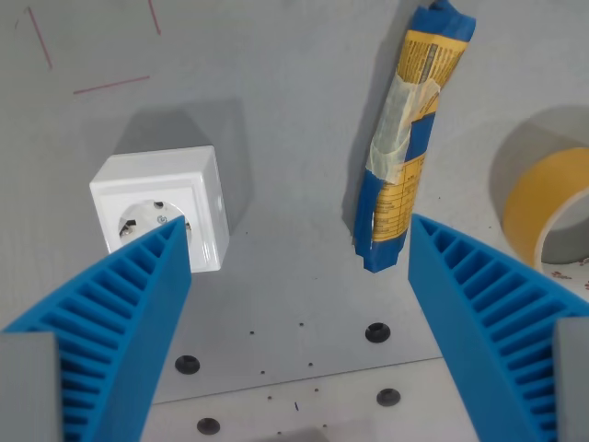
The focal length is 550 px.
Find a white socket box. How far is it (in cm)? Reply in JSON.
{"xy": [166, 207], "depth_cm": 31.9}
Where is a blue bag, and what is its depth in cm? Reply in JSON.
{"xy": [405, 138], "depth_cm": 30.4}
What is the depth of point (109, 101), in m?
0.327
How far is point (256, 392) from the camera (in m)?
0.426
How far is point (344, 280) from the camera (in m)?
0.384
